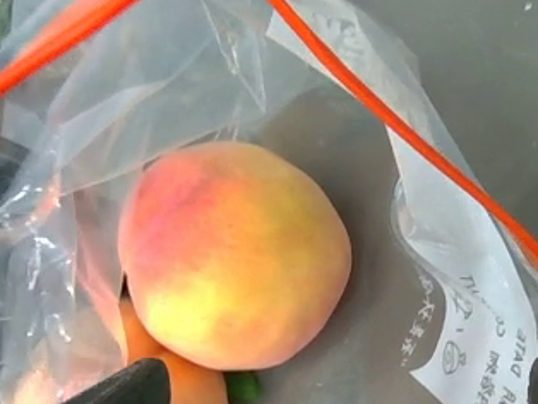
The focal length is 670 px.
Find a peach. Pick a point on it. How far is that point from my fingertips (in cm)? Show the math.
Where the fingertips would meet: pixel (347, 372), depth ~ 14.9 cm
Peach: pixel (233, 242), depth ~ 20.6 cm
Forward = object depth - fingertip depth = 20.6 - 14.9 = 5.7 cm
Right of the fingertips ~ -3.6 cm
Down from the fingertips ~ -3.2 cm
Distance = sqrt(forward**2 + right**2 + down**2) = sqrt(5.7**2 + (-3.6)**2 + (-3.2)**2) = 7.5 cm
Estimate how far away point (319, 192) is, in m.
0.231
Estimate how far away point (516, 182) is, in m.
0.223
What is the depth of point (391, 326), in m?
0.240
